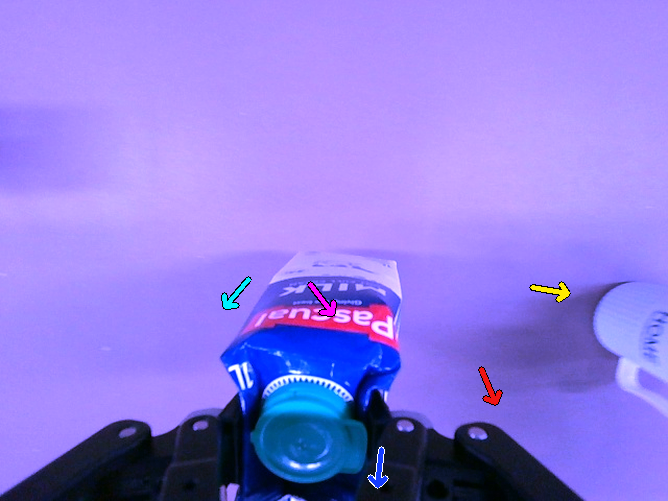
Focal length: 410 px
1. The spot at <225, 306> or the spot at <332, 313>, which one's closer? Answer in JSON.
{"estimate": "spot at <332, 313>"}
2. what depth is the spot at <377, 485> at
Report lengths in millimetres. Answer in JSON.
{"estimate_mm": 85}
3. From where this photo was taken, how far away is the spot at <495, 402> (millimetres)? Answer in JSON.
{"estimate_mm": 414}
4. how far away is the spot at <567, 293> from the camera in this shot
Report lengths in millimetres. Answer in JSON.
{"estimate_mm": 401}
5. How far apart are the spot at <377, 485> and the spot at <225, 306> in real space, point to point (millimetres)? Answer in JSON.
{"estimate_mm": 329}
